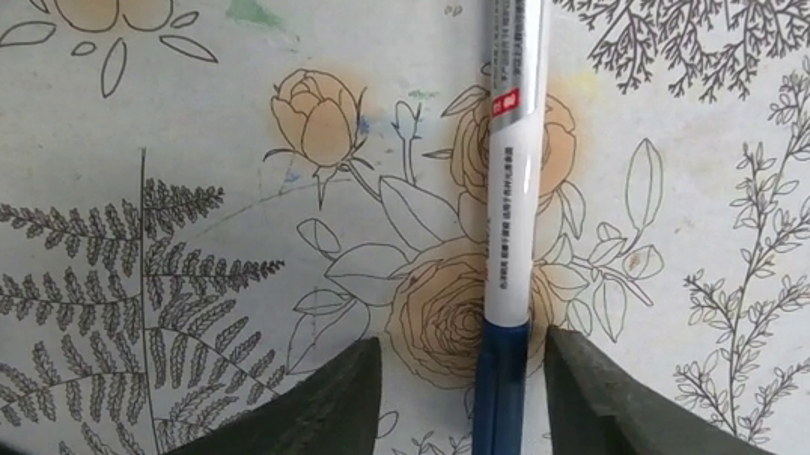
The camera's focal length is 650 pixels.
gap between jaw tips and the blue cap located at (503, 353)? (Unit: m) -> 0.009m
